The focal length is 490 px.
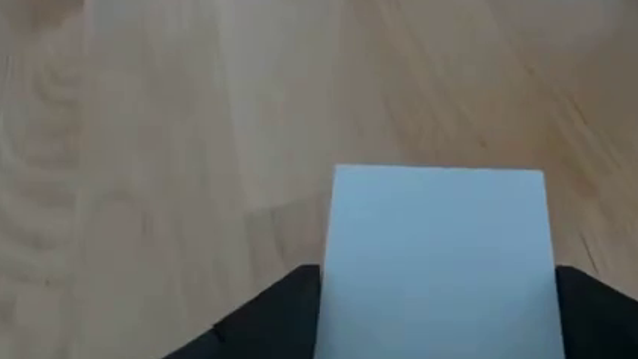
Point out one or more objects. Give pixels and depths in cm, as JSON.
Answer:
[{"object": "flat white plastic cover strip", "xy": [443, 309], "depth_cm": 9.0}]

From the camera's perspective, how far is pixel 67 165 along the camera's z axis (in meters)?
0.13

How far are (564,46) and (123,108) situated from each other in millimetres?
117

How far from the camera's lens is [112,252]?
116 millimetres

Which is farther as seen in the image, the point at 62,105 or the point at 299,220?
the point at 62,105

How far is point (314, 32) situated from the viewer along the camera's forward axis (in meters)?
0.14

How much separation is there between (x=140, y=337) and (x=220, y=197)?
35mm

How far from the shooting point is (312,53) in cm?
13.5

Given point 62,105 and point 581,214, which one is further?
point 62,105

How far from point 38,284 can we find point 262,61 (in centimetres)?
7.5

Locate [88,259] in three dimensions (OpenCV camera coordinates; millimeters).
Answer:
(-51, 18, 116)

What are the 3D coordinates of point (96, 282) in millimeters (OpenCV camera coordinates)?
(-48, 23, 114)

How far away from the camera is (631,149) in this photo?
0.11 metres

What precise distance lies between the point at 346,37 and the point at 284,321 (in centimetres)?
8.5

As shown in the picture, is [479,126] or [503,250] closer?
[503,250]

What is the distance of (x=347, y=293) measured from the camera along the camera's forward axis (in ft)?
0.31

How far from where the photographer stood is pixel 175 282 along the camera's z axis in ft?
0.37

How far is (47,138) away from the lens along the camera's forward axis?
0.433ft
